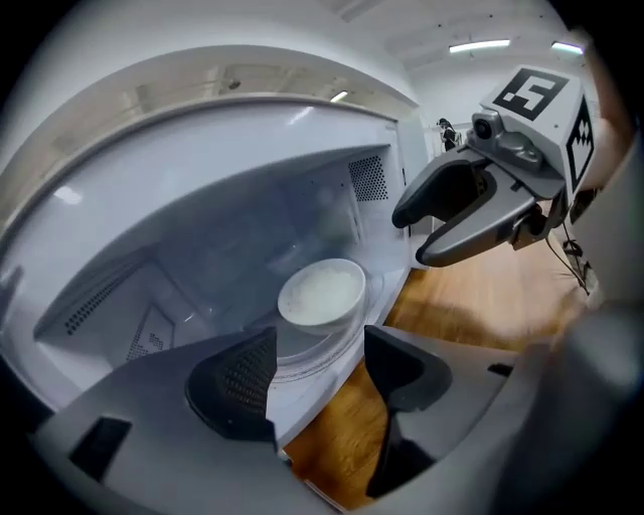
Query: For pixel (293,225) and pixel (392,271), how much farther from the camera is the first?
Result: 145 mm
Query: So how far is pixel (252,226) from pixel (389,235)?
Result: 277 mm
Query: Which of pixel (389,235) or pixel (252,226) is the shorter distance from the camera?
Result: pixel (389,235)
Query: What's the distance to pixel (301,240) from the camera position?
Result: 382 mm
